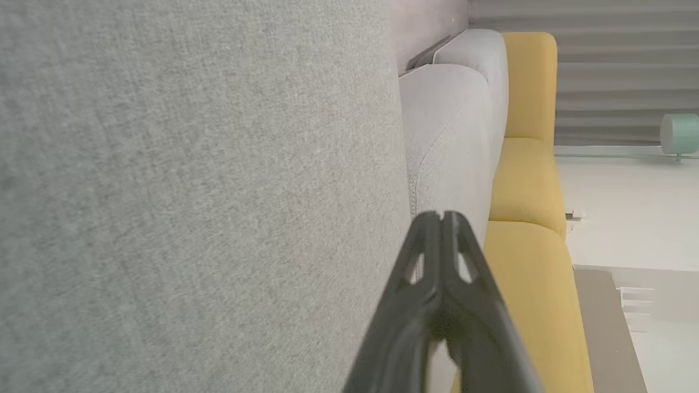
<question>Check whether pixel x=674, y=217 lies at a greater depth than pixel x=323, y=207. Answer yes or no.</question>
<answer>yes</answer>
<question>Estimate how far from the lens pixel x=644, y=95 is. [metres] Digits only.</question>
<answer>3.11</answer>
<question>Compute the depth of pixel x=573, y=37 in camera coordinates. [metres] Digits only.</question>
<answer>3.14</answer>
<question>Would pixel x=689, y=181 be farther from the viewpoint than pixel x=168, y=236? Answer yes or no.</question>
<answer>yes</answer>
